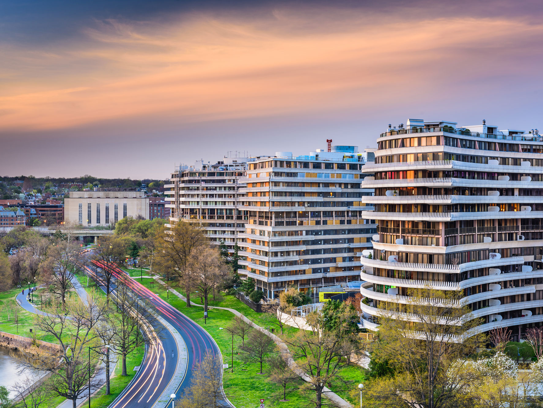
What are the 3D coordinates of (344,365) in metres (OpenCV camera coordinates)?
(11.28, 24.78, 74.70)

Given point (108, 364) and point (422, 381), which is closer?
point (422, 381)

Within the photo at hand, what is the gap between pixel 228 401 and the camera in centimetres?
7057

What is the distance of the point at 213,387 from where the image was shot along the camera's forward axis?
6652 centimetres

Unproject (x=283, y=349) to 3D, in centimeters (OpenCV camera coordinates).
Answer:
(200, 2364, 7929)

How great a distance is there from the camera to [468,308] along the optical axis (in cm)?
7618

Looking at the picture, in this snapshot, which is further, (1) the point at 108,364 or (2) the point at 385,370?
(1) the point at 108,364

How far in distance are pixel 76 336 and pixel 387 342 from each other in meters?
48.2

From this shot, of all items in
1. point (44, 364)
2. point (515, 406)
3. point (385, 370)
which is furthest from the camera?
point (44, 364)

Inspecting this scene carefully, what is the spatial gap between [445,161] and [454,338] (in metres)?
27.1

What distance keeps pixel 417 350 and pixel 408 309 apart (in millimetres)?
14633

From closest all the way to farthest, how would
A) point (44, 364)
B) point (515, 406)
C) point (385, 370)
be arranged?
point (515, 406) → point (385, 370) → point (44, 364)

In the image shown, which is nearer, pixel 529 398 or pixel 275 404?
pixel 529 398

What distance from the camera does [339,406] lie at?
66.2 m

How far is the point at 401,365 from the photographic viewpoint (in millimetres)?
62608

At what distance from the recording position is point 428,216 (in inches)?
3068

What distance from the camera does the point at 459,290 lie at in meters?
76.4

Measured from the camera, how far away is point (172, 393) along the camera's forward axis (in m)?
70.0

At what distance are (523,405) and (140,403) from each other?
51044mm

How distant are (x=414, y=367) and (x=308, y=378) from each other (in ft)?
65.3

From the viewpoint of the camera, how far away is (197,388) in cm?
6454

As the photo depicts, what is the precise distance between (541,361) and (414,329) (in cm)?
1664

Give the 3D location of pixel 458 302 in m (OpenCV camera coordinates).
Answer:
(28.42, 15.02, 73.83)
